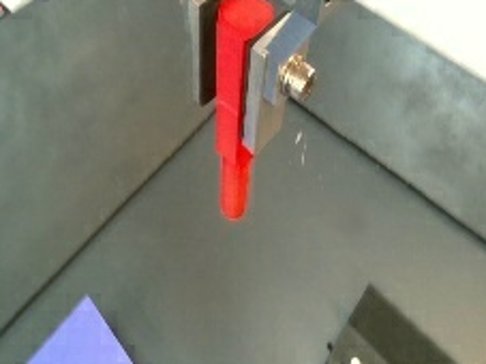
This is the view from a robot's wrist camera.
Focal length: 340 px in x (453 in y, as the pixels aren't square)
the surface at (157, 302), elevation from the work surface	0.0 inches
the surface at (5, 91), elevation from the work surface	5.0 inches
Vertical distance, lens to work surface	14.2 inches
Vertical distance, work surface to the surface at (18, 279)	0.9 inches
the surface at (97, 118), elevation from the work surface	2.9 inches
